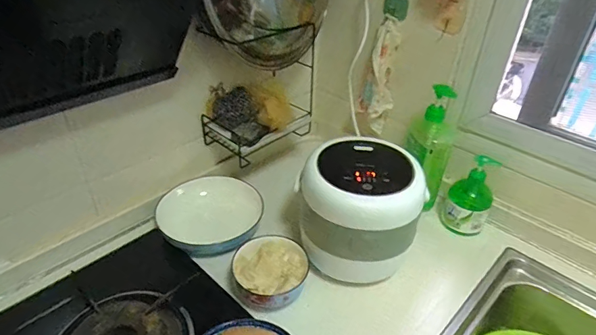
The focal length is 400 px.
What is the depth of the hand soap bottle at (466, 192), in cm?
79.7
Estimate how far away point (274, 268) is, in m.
0.631
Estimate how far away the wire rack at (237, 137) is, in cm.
82.7
